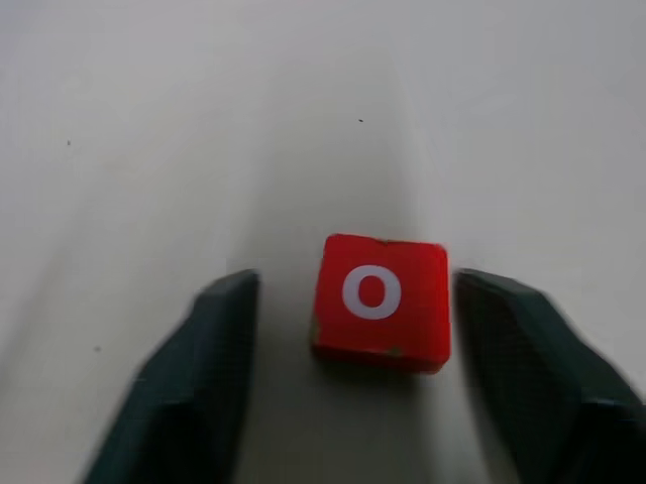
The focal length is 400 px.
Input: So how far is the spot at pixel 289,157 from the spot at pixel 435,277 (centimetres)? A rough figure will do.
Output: 6
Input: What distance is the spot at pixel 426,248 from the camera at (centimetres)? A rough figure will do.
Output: 10
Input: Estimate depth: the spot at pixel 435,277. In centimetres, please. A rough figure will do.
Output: 9
